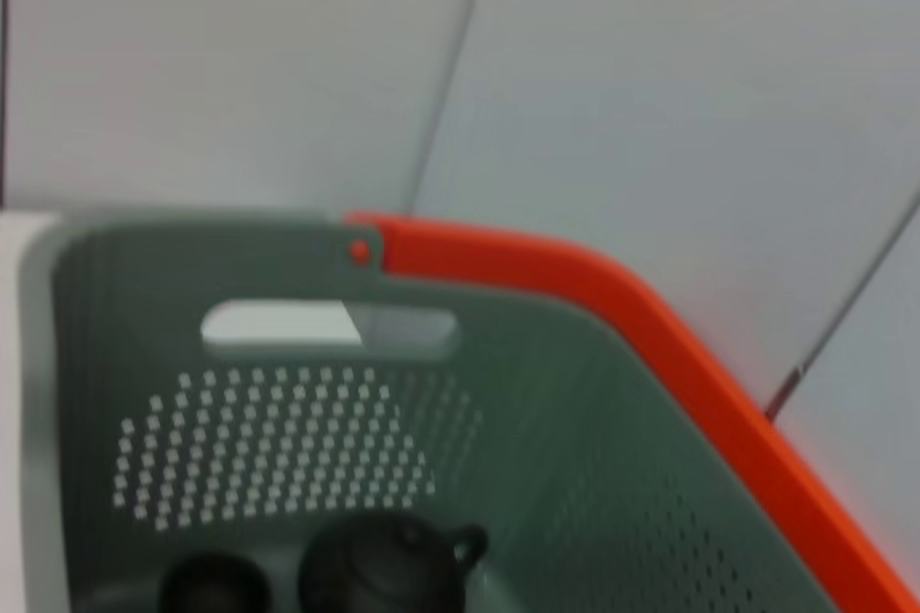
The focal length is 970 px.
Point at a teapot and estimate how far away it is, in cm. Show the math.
Location: (386, 597)
Opposite edges: (298, 589), (463, 589)
Size in pixels = 463 − 298 = 165 px
Real size ≈ 7.7 cm
Depth = focal length × real size ÷ size in pixels = 970 × 7.7 ÷ 165 = 45.3 cm
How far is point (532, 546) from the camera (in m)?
0.517
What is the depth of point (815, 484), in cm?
36.9
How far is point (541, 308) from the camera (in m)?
0.448
